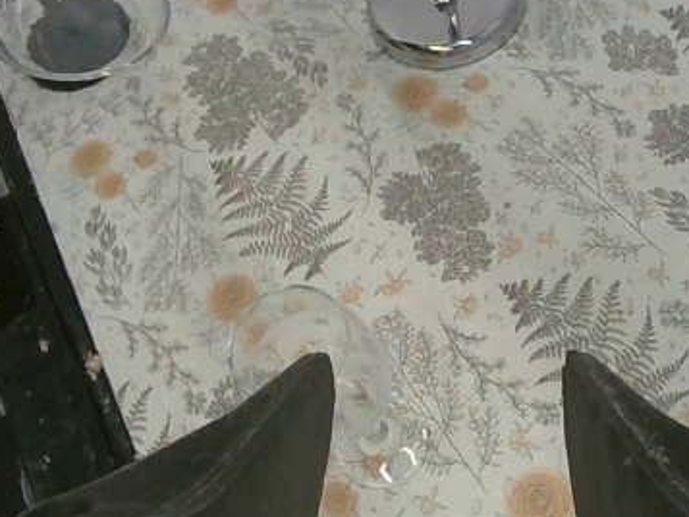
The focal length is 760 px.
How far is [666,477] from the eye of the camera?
81 millimetres

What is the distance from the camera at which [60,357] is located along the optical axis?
0.647 metres

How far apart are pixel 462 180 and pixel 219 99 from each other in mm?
250

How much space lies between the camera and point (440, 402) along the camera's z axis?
541mm

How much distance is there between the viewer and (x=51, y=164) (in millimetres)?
742

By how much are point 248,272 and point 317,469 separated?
1.663 ft

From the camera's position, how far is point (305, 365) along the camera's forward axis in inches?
5.26

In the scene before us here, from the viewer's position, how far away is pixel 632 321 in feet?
1.734

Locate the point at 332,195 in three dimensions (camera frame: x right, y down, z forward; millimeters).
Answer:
(-8, -52, 645)

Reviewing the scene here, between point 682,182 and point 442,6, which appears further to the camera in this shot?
point 442,6

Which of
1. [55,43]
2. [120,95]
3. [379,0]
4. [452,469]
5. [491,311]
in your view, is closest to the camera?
[55,43]

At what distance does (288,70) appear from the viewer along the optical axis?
0.721 m

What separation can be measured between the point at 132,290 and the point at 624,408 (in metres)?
0.590

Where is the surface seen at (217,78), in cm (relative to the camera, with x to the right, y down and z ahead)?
(-11.7, -17.0, 73.9)

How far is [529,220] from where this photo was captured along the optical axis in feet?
1.924

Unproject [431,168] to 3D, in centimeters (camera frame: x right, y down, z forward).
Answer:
(7.3, -7.5, 63.2)

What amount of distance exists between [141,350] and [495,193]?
30.8 cm

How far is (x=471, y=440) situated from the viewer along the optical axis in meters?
0.522

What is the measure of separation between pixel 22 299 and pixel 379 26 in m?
0.390

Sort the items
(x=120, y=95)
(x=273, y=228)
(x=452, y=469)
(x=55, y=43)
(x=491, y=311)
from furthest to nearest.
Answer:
(x=120, y=95) > (x=273, y=228) > (x=491, y=311) > (x=452, y=469) > (x=55, y=43)

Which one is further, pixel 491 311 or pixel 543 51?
pixel 543 51

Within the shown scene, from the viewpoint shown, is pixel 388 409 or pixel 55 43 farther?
pixel 388 409

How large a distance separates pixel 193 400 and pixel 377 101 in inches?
11.70
